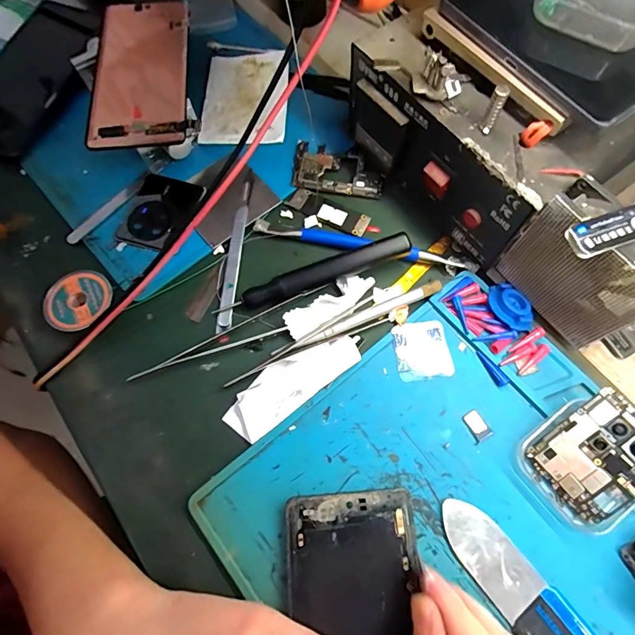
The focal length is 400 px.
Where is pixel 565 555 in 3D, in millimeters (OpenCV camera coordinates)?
(144, 138, 222)

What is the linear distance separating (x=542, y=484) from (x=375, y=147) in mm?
253

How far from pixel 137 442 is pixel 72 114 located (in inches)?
10.81

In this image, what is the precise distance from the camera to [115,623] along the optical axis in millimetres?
200

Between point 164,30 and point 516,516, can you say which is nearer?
point 516,516

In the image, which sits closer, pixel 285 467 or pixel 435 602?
pixel 435 602

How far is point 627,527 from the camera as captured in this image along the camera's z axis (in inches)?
8.84

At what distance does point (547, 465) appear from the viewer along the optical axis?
0.773ft

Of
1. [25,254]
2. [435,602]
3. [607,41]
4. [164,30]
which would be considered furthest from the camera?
[164,30]

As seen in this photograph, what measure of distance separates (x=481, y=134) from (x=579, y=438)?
19.0 cm

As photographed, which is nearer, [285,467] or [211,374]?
[285,467]

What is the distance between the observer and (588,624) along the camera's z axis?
21.0cm

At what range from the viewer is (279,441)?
0.839 ft

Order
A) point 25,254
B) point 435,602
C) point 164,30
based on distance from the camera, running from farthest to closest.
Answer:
point 164,30
point 25,254
point 435,602

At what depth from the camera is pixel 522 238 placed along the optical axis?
24.8cm

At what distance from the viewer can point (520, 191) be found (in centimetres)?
21.8

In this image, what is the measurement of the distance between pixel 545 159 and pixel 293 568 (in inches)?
10.69

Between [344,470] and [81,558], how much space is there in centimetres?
15.6

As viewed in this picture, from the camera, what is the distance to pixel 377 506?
233mm

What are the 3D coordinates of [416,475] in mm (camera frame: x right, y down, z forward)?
(62, 98, 244)

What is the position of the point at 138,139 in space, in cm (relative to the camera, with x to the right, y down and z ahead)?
(-13.2, -13.2, 30.9)

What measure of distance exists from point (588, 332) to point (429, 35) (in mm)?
213

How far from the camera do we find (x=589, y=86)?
0.22 metres
